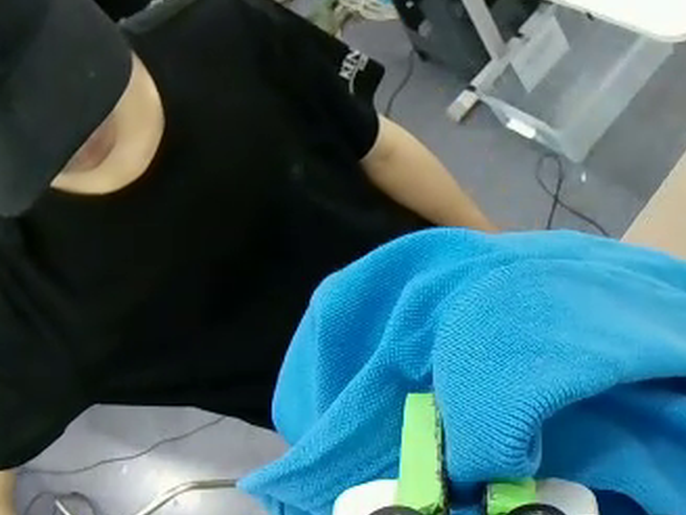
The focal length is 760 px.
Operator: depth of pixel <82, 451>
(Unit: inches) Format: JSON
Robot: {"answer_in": 97.1}
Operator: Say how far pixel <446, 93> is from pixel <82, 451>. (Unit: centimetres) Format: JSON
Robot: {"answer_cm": 172.1}
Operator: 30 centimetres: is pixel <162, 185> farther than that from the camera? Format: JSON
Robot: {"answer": true}
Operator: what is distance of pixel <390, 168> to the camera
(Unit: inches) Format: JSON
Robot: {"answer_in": 31.2}
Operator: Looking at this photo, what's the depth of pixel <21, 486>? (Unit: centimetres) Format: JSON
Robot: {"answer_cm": 257.9}
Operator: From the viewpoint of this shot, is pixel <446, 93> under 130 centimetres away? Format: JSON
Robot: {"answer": false}
